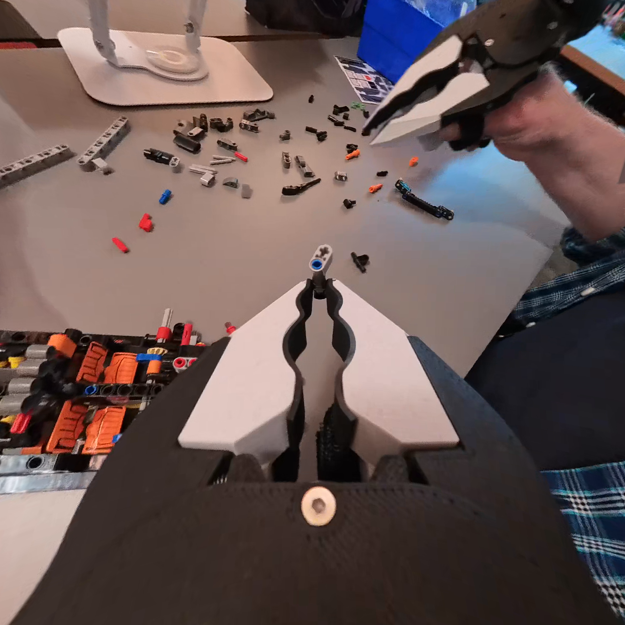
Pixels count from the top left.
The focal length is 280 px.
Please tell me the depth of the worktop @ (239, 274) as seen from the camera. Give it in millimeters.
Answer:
about 249 mm
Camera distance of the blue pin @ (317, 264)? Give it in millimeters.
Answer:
about 141 mm
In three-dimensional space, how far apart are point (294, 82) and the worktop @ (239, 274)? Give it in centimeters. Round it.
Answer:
about 38 cm
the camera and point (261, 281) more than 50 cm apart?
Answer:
no
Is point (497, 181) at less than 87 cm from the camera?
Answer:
yes
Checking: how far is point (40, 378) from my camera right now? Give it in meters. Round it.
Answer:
about 0.13 m
